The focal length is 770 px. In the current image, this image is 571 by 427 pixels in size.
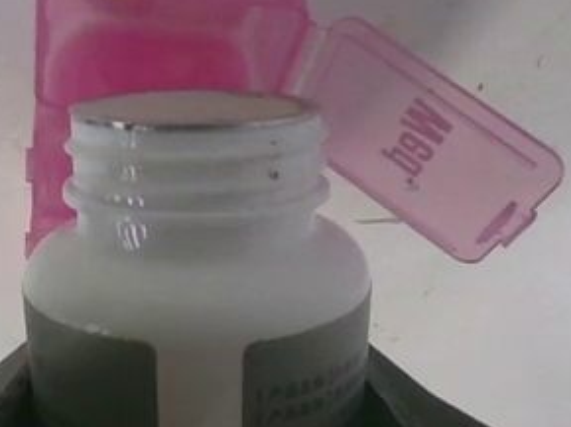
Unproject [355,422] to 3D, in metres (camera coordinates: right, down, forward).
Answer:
(0.010, 0.029, 0.107)

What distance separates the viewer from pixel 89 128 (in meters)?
0.09

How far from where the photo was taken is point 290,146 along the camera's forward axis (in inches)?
3.67

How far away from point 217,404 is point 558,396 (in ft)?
1.01

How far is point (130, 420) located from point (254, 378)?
1.6 centimetres

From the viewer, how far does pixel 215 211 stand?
0.299ft

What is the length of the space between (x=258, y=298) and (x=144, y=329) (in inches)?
0.55

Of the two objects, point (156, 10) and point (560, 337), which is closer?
point (156, 10)

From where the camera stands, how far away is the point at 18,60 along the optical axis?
13.8cm

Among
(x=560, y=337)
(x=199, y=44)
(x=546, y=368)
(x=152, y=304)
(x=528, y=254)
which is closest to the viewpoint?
(x=152, y=304)

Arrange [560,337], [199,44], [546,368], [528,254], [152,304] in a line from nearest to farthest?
[152,304], [199,44], [528,254], [560,337], [546,368]

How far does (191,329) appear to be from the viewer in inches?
3.51

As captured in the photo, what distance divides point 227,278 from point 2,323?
0.554 ft

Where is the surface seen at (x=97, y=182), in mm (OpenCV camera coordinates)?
(-23, -4, 92)

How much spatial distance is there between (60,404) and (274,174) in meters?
0.04

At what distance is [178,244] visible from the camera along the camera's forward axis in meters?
0.09

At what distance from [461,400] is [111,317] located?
11.42 inches

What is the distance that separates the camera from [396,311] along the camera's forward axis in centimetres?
25.9

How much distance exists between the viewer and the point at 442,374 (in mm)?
319

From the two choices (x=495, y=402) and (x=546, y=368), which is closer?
(x=546, y=368)

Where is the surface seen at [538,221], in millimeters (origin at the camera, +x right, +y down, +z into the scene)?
(68, 2, 214)

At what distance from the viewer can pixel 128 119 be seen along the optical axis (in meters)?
0.09
